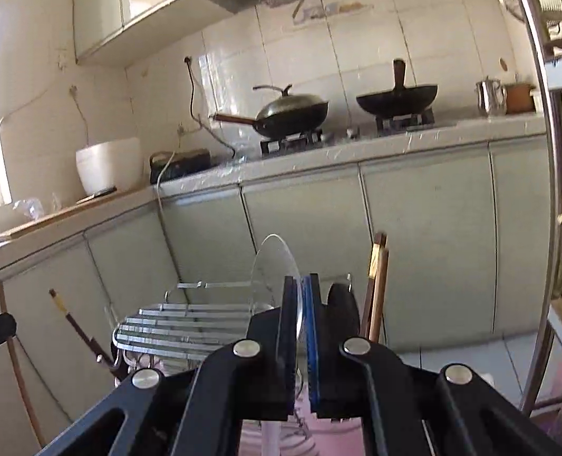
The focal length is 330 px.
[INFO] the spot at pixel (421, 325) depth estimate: 40.0 in
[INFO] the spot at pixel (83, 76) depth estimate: 54.6 in
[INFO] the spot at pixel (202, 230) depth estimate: 45.8 in
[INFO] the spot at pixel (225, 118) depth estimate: 41.7 in
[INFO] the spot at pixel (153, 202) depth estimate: 46.4 in
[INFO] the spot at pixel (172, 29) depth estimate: 53.8 in
